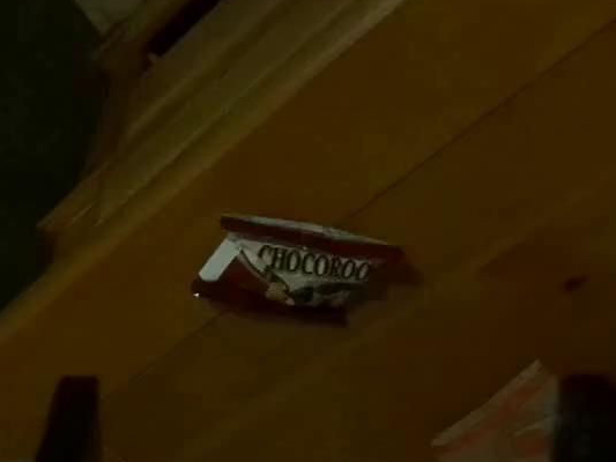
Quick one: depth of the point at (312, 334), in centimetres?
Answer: 54.8
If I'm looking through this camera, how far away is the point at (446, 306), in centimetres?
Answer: 54.3
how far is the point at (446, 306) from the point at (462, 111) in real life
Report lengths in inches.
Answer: 5.0
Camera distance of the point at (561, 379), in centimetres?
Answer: 56.3
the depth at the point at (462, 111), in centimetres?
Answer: 48.1
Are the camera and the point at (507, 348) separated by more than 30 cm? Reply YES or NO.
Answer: YES
